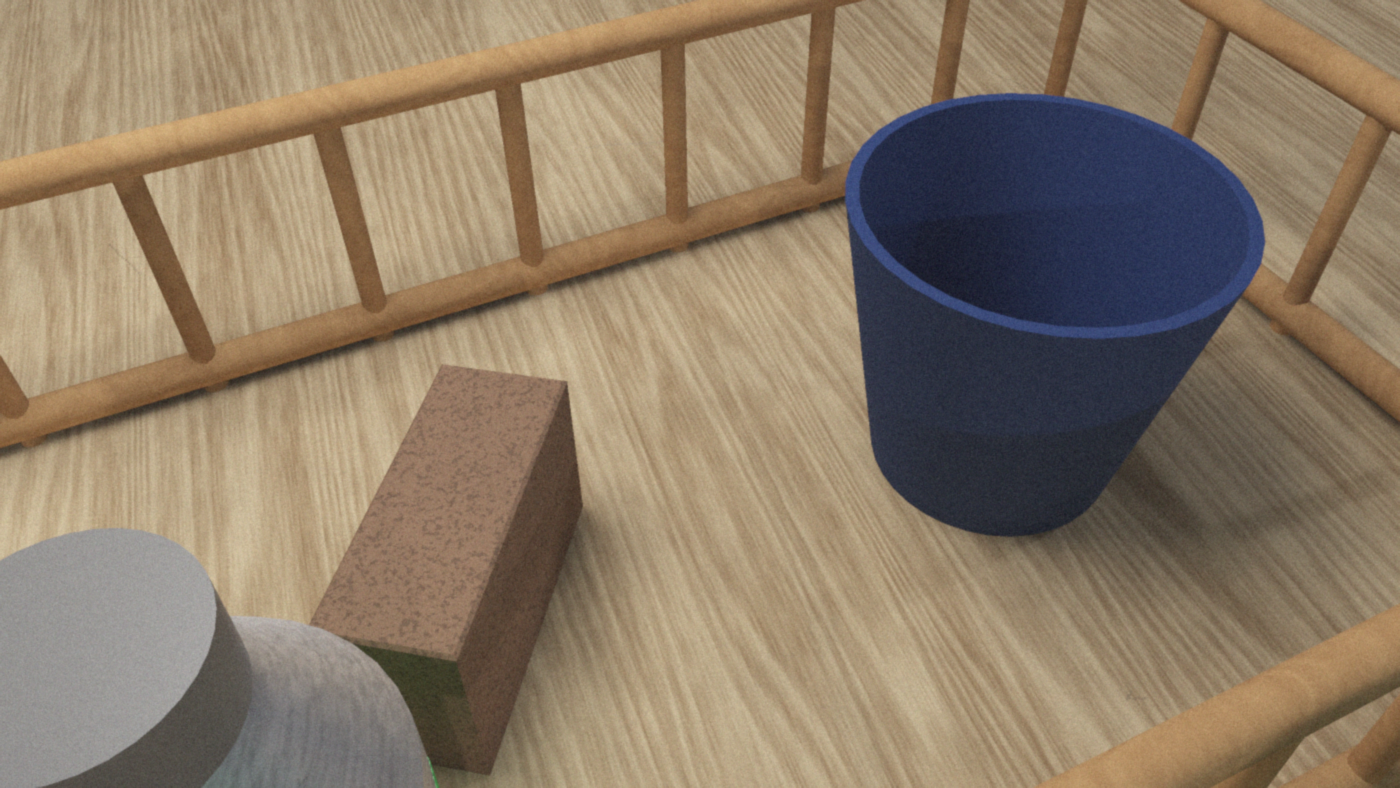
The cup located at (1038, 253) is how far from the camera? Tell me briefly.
29.3 cm.
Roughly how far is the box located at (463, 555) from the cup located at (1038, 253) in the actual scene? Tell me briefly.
Somewhere around 16.5 cm.
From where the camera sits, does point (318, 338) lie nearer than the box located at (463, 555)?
No
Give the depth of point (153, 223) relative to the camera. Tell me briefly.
Maybe 27.5 cm.
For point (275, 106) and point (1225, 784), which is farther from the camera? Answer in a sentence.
It would be point (275, 106).
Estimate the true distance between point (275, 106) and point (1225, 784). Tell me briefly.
Roughly 24.1 cm.
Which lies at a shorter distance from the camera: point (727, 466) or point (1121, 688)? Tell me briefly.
Point (1121, 688).
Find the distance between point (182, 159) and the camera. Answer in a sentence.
I'd say 26.6 cm.
